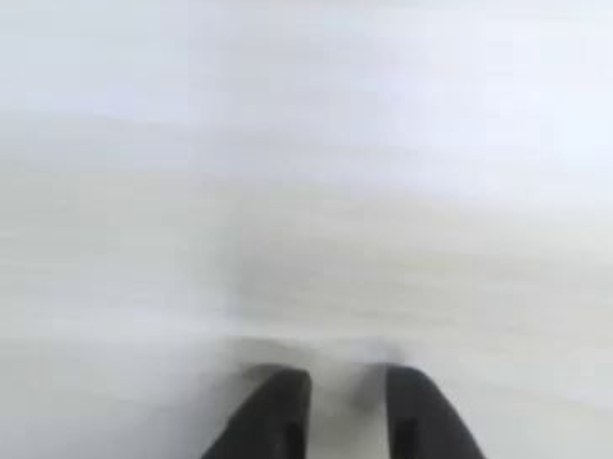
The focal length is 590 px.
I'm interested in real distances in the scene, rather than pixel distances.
[INFO] measured distance pixel (x=356, y=219) to pixel (x=493, y=143): 3.2 cm.
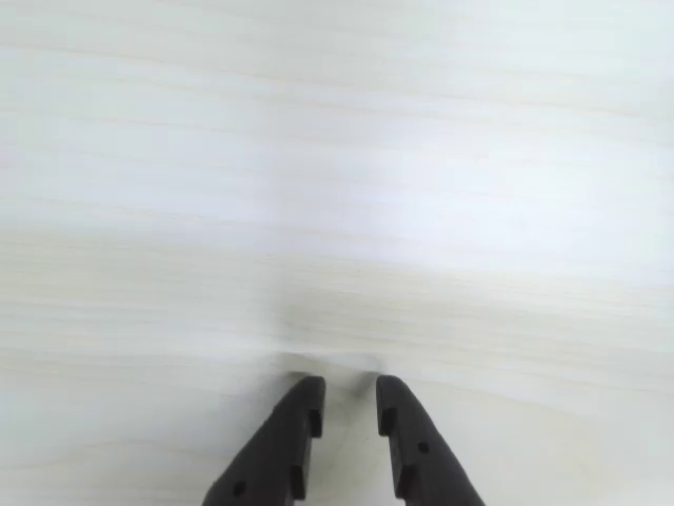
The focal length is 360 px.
[INFO] measured distance pixel (x=516, y=289) to pixel (x=171, y=28): 13.9 cm.
